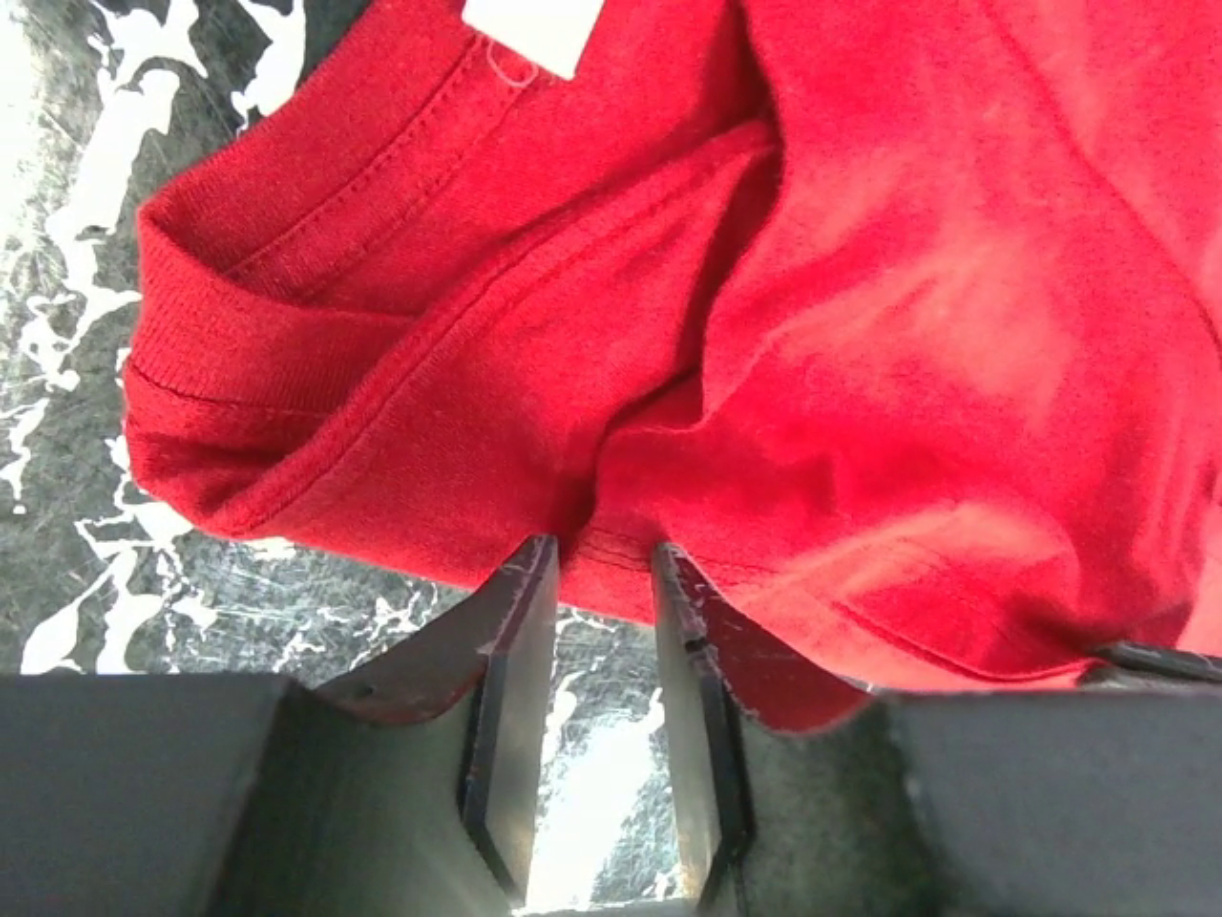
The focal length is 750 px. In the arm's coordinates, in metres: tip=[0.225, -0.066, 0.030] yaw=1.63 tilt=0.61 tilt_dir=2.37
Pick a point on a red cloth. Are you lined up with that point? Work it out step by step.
Red cloth: pixel (860, 325)
Going straight down, the gripper lands at: (600, 557)
Gap right in the picture ≈ 0.065 m
Gap up in the picture ≈ 0.039 m
Picture right, in the arm's axes = (cos(yaw), sin(yaw)) = (cos(1.63), sin(1.63)) = (-0.059, 0.998)
Picture up, in the arm's axes = (-sin(yaw), cos(yaw)) = (-0.998, -0.059)
Move = gap right * picture right + gap up * picture up = 0.065 * (-0.059, 0.998) + 0.039 * (-0.998, -0.059) = (-0.043, 0.063) m
Target = tip + move = (0.225, -0.066) + (-0.043, 0.063) = (0.182, -0.003) m
Length of the move = sqrt((-0.043)^2 + 0.063^2) = 0.076 m
Lined up (within 0.02 m)? 0.076 >= 0.02, so no
